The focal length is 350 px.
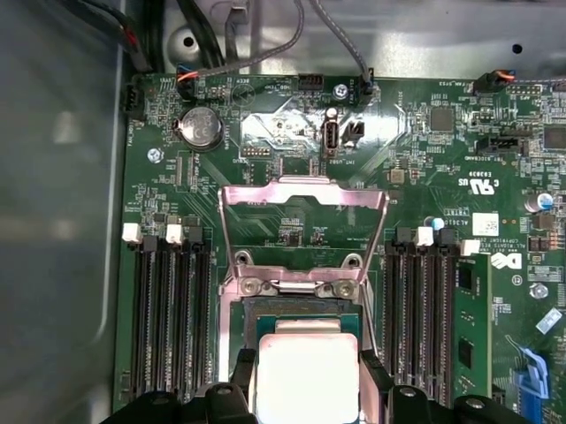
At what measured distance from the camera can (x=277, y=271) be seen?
0.560ft

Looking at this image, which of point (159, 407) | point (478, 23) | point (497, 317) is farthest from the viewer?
point (478, 23)

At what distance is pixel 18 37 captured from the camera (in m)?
0.112

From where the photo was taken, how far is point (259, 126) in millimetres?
180

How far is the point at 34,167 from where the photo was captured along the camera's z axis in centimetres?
12.1

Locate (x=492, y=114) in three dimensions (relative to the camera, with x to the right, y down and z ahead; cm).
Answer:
(10.8, -5.3, 17.8)

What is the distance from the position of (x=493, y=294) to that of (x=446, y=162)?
70mm

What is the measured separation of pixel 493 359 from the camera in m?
0.172

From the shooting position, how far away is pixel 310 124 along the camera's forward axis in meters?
0.180

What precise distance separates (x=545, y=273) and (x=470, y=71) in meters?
0.114

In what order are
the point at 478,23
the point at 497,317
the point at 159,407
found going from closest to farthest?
the point at 159,407 < the point at 497,317 < the point at 478,23

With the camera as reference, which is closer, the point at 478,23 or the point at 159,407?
the point at 159,407

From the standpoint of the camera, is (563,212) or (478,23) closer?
(563,212)

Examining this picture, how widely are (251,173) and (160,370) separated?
108mm

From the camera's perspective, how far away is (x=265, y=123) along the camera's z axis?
0.180m

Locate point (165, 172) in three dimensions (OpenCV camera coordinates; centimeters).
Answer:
(-6.0, -2.3, 18.0)

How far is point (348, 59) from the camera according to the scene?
0.195m

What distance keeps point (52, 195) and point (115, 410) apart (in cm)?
11.3

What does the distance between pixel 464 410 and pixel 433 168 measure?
0.115 meters

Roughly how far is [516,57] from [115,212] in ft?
0.762

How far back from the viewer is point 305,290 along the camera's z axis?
0.170 m

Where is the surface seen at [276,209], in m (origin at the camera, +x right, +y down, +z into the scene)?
(-0.003, -0.004, 0.178)
